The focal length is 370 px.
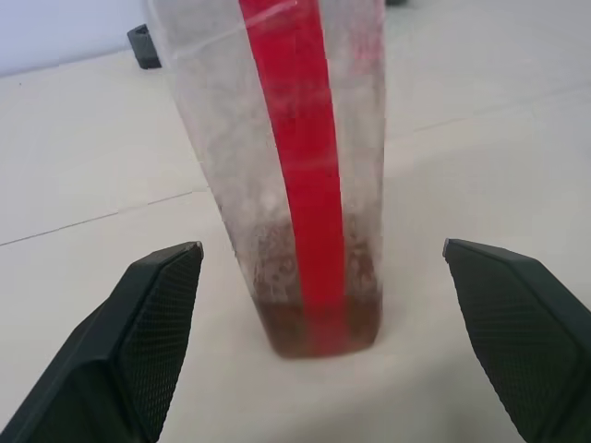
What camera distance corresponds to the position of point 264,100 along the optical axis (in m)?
0.076

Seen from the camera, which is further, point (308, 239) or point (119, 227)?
point (119, 227)

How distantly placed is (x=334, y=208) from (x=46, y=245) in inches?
7.57

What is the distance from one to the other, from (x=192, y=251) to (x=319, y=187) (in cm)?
3.5

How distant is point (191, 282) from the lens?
9.1 cm

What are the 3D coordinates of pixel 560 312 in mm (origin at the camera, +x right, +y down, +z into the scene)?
(46, 15, 62)

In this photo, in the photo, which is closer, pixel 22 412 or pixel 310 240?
pixel 22 412

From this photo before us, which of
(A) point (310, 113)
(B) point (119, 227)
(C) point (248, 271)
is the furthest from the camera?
(B) point (119, 227)

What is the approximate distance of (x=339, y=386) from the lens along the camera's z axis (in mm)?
121

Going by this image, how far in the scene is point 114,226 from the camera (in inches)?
8.26

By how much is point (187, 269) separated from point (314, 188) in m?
0.036

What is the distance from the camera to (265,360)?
0.128 m

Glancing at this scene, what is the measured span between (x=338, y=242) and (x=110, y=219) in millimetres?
169

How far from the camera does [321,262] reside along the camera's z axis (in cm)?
10.3

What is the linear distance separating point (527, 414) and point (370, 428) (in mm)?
52

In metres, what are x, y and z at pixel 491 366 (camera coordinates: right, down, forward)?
(0.043, 0.032, 0.080)

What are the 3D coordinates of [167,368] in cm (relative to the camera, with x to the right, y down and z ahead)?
(-2.6, 3.0, 7.4)

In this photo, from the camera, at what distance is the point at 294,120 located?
78 mm

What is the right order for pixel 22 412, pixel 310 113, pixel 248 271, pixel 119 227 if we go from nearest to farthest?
pixel 22 412, pixel 310 113, pixel 248 271, pixel 119 227

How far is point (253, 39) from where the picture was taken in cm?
6.9

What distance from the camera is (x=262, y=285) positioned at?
11.3 centimetres

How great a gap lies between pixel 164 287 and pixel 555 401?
0.074 m

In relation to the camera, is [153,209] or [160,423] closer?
[160,423]
